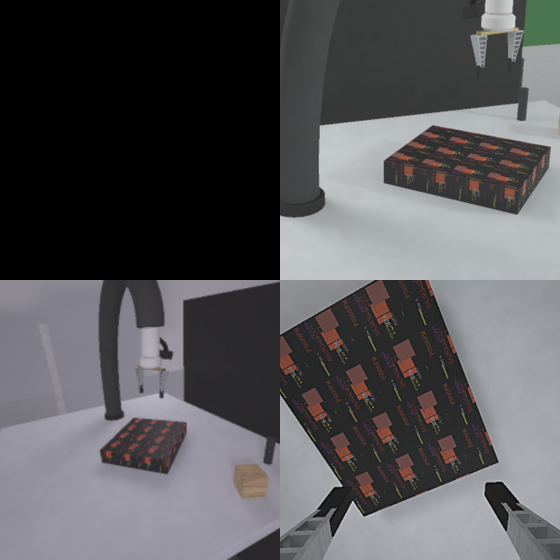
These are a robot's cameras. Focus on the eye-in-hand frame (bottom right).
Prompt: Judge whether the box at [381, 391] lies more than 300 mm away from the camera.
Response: No

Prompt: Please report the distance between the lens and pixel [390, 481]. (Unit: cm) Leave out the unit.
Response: 26.7

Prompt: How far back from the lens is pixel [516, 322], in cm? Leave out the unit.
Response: 26.0

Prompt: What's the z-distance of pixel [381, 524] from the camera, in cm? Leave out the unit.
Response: 34.1

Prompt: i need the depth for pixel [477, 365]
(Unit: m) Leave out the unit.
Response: 0.273

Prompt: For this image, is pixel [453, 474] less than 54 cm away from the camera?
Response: Yes

